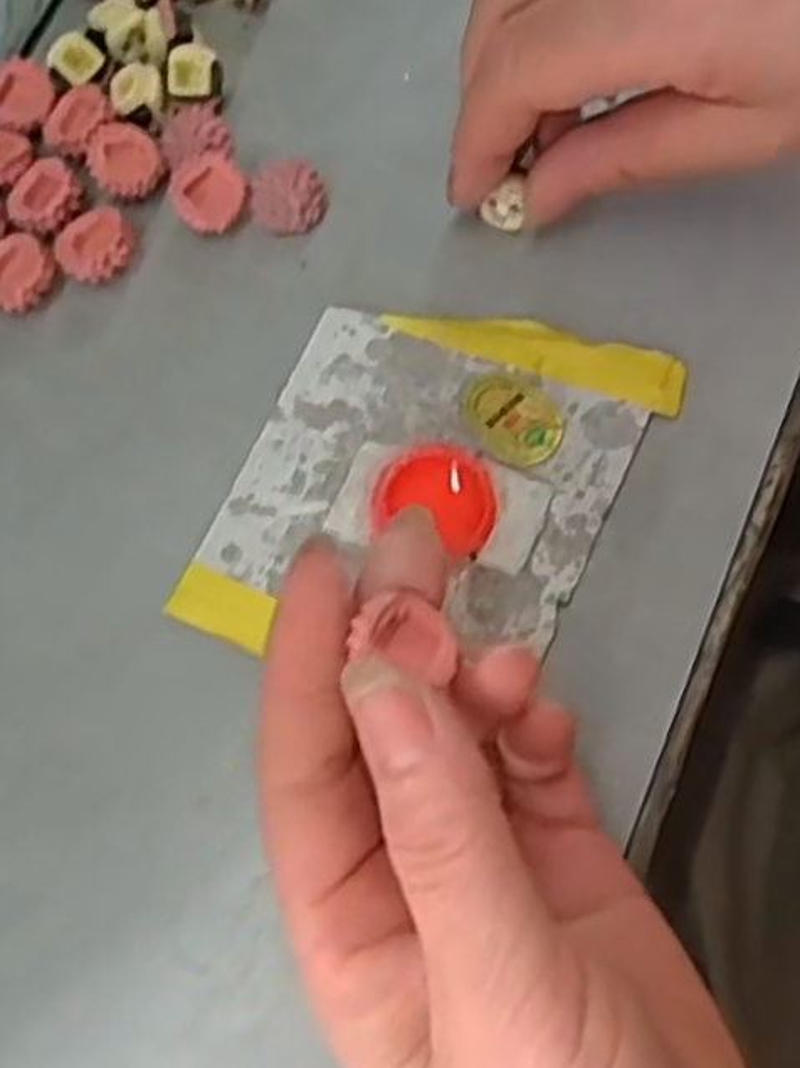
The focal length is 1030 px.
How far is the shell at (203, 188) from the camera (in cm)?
27.8
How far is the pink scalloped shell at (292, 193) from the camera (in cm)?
27.8
